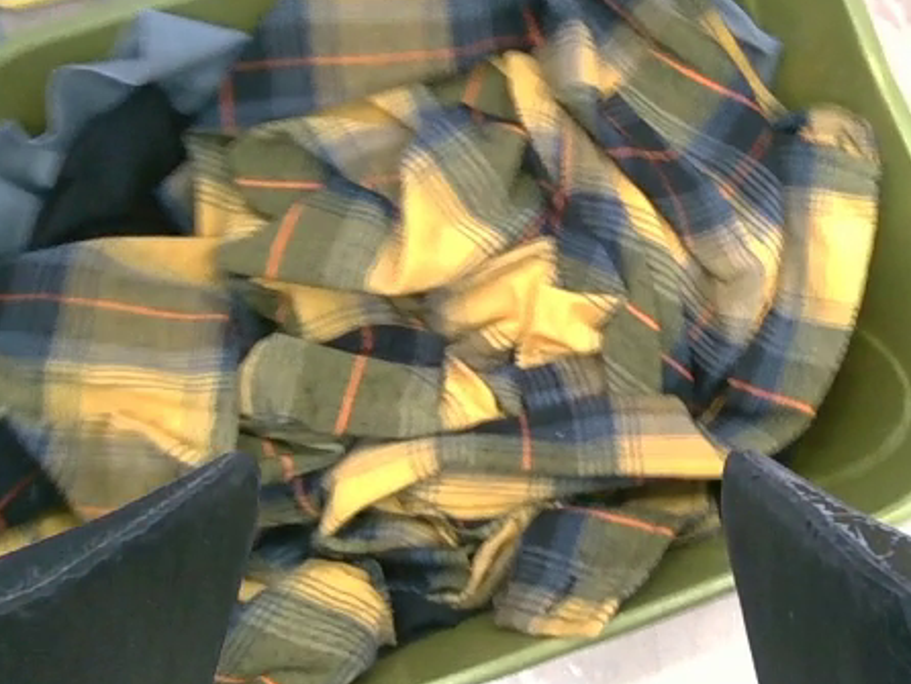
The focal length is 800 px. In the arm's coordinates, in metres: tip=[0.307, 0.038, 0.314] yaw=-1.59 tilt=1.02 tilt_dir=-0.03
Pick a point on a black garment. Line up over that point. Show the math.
Black garment: pixel (125, 152)
Going straight down, the gripper lands at: (496, 481)
Error right in the image ≈ -0.145 m
Error up in the image ≈ 0.124 m
Image right, in the arm's axes = (cos(yaw), sin(yaw)) = (cos(-1.59), sin(-1.59)) = (-0.019, -1.000)
Image up, in the arm's axes = (-sin(yaw), cos(yaw)) = (1.000, -0.019)
Move = error right × image right + error up × image up = -0.145 × (-0.019, -1.000) + 0.124 × (1.000, -0.019) = (0.127, 0.143) m
Goal = tip + move = (0.307, 0.038) + (0.127, 0.143) = (0.434, 0.181) m
Length of the move = √(0.127² + 0.143²) = 0.191 m
Lined up before the move (within 0.02 m)? 0.191 ≥ 0.02, so no
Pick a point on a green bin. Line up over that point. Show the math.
Green bin: pixel (901, 421)
Going straight down, the gripper lands at: (496, 481)
Error right in the image ≈ 0.168 m
Error up in the image ≈ 0.024 m
Image right, in the arm's axes = (cos(yaw), sin(yaw)) = (cos(-1.59), sin(-1.59)) = (-0.019, -1.000)
Image up, in the arm's axes = (-sin(yaw), cos(yaw)) = (1.000, -0.019)
Move = error right × image right + error up × image up = 0.168 × (-0.019, -1.000) + 0.024 × (1.000, -0.019) = (0.021, -0.168) m
Goal = tip + move = (0.307, 0.038) + (0.021, -0.168) = (0.328, -0.130) m
Length of the move = √(0.021² + (-0.168)²) = 0.169 m
Lined up before the move (within 0.02 m)? 0.169 ≥ 0.02, so no
